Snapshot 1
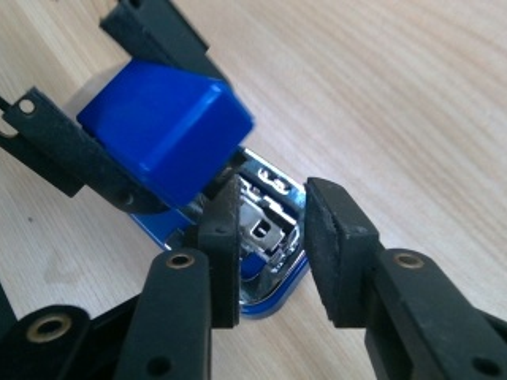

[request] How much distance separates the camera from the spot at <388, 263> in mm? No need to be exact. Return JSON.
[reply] {"answer_mm": 65}
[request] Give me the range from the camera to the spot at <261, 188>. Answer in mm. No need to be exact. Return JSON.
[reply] {"answer_mm": 140}
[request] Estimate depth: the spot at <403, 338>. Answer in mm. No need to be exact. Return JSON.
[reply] {"answer_mm": 54}
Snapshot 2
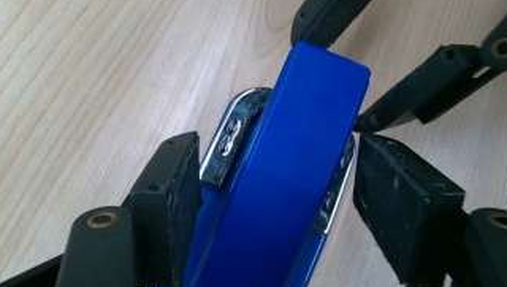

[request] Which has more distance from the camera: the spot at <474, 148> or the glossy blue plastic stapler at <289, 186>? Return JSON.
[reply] {"answer": "spot at <474, 148>"}
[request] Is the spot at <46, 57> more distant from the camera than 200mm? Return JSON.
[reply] {"answer": false}
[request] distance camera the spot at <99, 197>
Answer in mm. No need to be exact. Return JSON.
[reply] {"answer_mm": 140}
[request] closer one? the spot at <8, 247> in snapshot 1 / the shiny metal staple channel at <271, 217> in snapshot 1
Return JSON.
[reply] {"answer": "shiny metal staple channel at <271, 217> in snapshot 1"}
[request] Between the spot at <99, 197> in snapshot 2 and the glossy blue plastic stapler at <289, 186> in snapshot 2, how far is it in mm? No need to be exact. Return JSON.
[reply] {"answer_mm": 89}
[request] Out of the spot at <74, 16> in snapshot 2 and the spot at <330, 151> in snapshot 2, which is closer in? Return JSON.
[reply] {"answer": "spot at <330, 151> in snapshot 2"}
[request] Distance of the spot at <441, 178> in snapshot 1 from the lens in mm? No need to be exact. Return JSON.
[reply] {"answer_mm": 151}
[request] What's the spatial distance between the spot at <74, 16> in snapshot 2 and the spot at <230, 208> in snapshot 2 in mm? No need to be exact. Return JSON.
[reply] {"answer_mm": 133}
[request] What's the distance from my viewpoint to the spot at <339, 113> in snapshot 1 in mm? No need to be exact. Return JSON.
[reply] {"answer_mm": 167}
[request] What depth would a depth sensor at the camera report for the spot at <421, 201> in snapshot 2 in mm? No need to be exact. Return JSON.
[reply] {"answer_mm": 68}
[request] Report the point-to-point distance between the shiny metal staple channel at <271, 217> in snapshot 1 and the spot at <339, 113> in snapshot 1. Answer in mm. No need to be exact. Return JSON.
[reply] {"answer_mm": 67}
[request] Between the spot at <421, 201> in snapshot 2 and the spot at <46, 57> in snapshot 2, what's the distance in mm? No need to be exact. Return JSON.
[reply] {"answer_mm": 164}
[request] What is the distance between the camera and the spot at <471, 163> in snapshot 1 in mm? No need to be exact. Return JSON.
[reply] {"answer_mm": 152}
